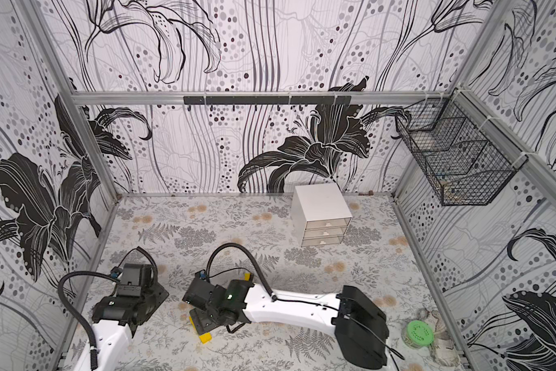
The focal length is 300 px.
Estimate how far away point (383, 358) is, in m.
0.494
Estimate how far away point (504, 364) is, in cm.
76.5
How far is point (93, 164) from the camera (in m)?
1.110
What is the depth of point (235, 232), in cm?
112.2
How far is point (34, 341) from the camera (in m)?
0.813
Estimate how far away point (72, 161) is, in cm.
98.0
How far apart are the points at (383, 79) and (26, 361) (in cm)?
129.5
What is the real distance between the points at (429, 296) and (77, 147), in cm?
125.8
